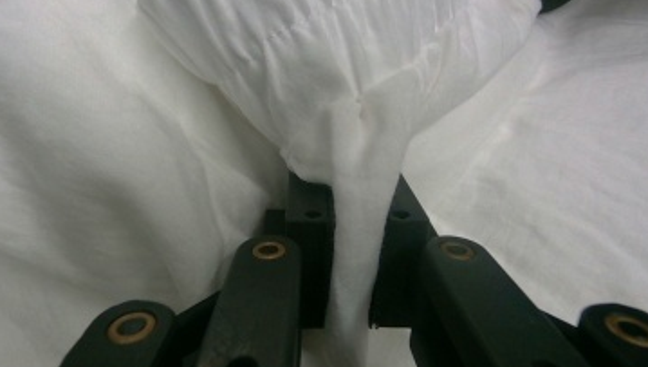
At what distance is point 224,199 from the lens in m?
0.096

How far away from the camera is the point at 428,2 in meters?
0.101

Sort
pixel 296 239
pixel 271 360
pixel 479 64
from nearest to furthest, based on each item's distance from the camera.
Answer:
pixel 271 360 → pixel 296 239 → pixel 479 64

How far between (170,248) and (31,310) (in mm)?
35

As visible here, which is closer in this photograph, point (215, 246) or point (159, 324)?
point (159, 324)

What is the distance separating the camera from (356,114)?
0.296ft

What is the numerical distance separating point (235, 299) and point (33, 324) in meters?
0.063

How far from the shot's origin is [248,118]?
0.102m

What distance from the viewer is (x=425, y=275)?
2.78 inches

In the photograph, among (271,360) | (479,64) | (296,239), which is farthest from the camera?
(479,64)

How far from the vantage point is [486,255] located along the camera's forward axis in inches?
2.80

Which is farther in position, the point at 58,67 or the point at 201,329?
the point at 58,67

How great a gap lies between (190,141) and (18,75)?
0.139 ft

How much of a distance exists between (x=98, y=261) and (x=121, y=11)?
66 millimetres

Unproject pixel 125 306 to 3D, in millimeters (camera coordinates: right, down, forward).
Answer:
(-31, 19, 59)

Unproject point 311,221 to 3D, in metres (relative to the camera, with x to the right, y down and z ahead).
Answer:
(-0.003, 0.008, 0.079)

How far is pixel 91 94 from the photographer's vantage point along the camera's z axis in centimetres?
9.2

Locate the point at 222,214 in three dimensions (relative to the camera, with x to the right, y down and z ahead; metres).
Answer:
(-0.025, 0.008, 0.096)

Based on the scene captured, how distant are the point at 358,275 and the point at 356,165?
23mm

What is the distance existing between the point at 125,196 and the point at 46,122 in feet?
0.085

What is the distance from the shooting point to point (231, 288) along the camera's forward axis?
0.062 metres

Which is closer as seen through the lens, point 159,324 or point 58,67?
point 159,324

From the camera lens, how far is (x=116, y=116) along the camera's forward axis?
9.3 cm
